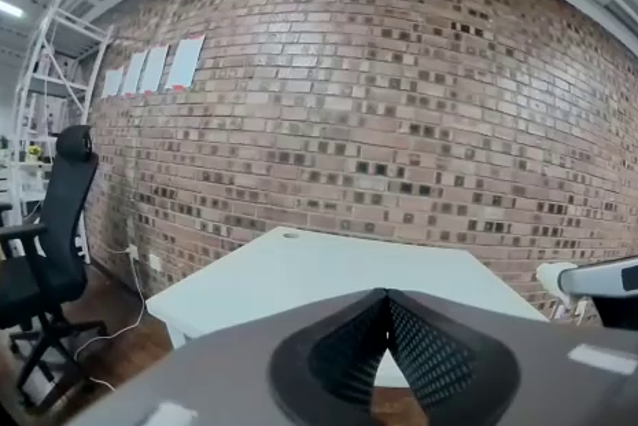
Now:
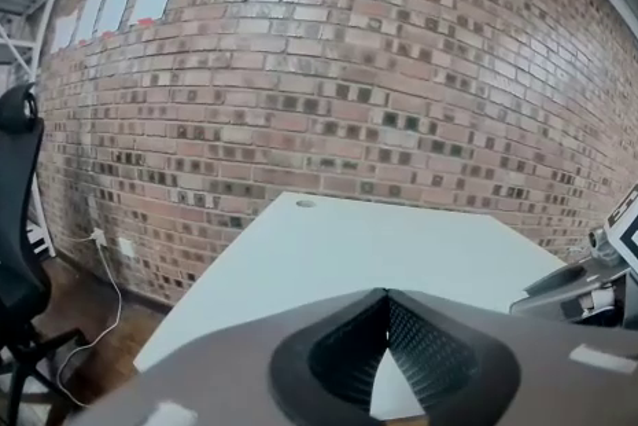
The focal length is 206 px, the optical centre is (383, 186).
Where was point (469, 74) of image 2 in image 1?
[433, 122]
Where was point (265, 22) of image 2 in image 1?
[265, 95]
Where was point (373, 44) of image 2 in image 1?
[346, 107]
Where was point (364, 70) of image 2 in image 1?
[339, 129]
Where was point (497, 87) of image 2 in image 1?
[462, 129]
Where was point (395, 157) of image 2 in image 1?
[368, 198]
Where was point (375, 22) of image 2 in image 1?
[347, 89]
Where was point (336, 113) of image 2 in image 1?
[319, 164]
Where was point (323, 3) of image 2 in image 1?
[307, 77]
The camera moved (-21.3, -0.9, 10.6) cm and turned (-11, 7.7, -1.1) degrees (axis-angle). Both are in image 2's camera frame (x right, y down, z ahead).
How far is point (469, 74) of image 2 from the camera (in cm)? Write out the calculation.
In image 1: (433, 122)
Lens distortion: too large to triangulate
Depth by eye ≈ 67.4 cm
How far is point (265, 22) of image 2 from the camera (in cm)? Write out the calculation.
In image 1: (265, 95)
Lens distortion: too large to triangulate
Depth by eye ≈ 51.4 cm
